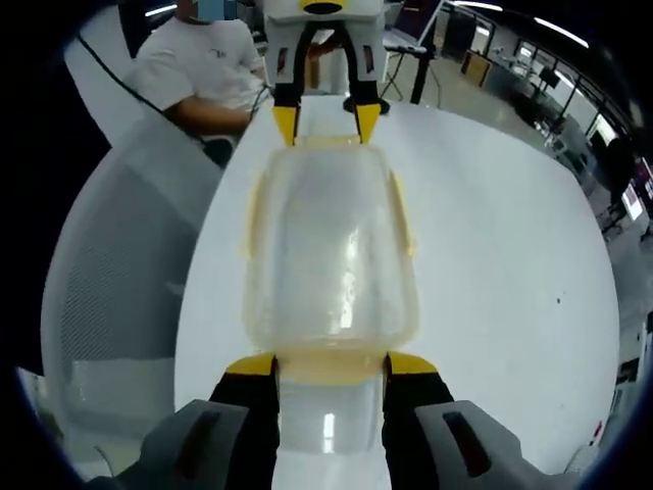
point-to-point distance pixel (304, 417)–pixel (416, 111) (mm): 603
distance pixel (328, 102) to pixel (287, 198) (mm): 353
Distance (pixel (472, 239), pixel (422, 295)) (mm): 123
